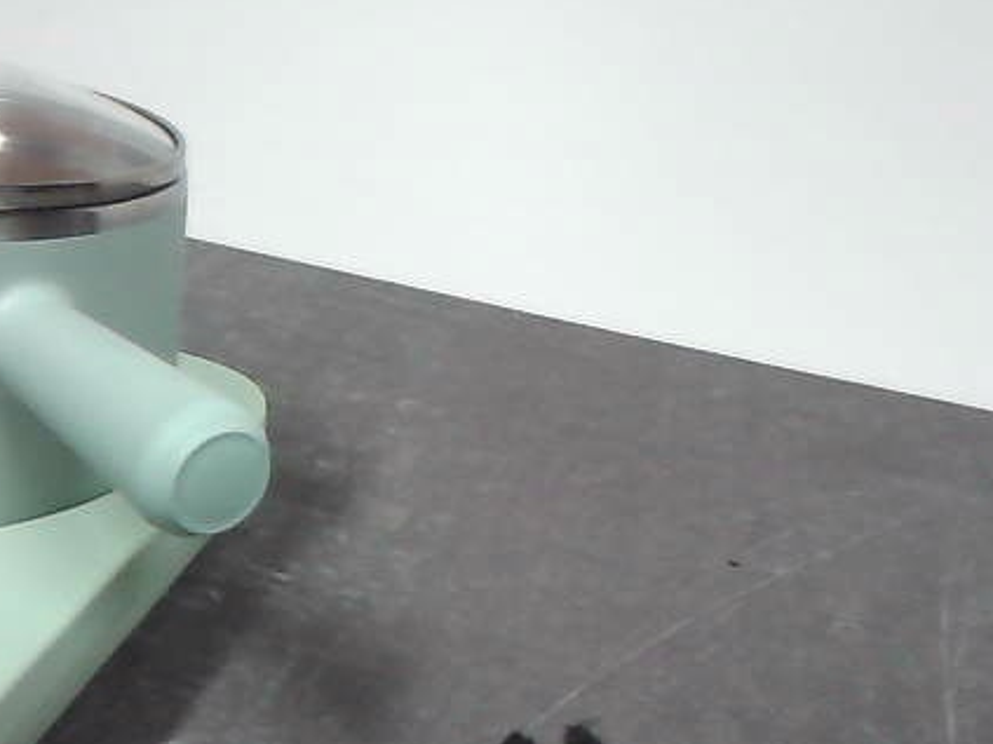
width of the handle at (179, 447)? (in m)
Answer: 0.028 metres
